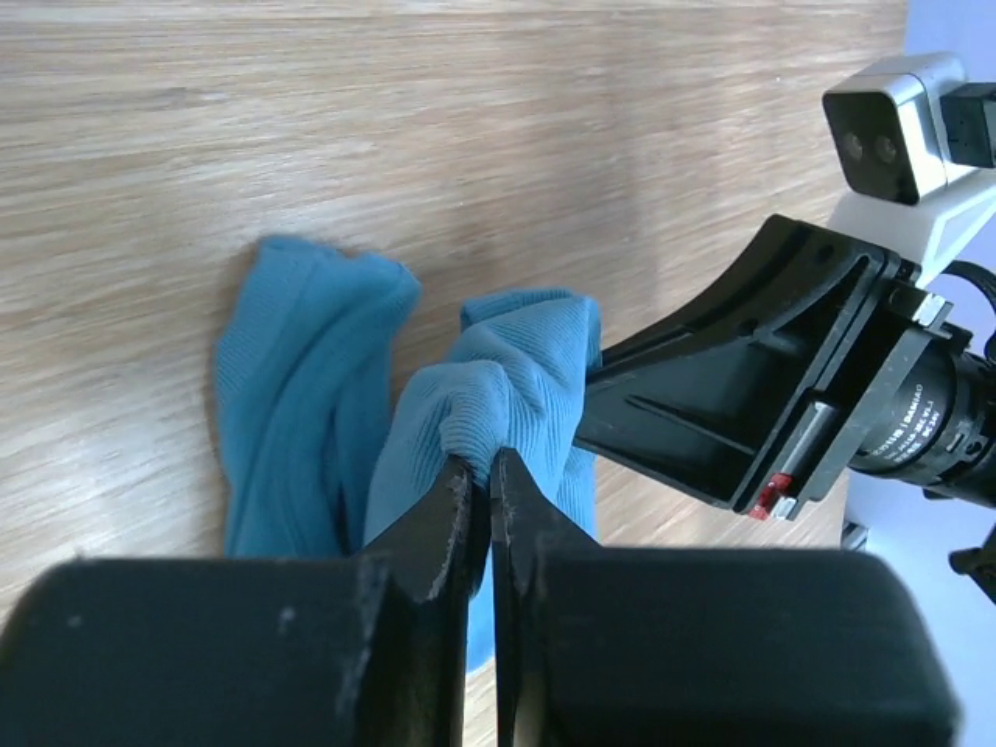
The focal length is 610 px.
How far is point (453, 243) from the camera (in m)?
0.252
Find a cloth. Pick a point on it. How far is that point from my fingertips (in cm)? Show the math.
Where the fingertips would meet: at (485, 452), depth ≈ 14.9 cm
Cloth: at (316, 467), depth ≈ 22.3 cm
Forward = object depth - fingertip depth = 22.3 - 14.9 = 7.4 cm
Right of the fingertips ≈ -6.3 cm
Down from the fingertips ≈ 1.5 cm
Total distance = √(forward² + right² + down²) = √(7.4² + (-6.3)² + 1.5²) = 9.8 cm
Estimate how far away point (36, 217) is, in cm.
16.5
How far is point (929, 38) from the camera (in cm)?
48.6
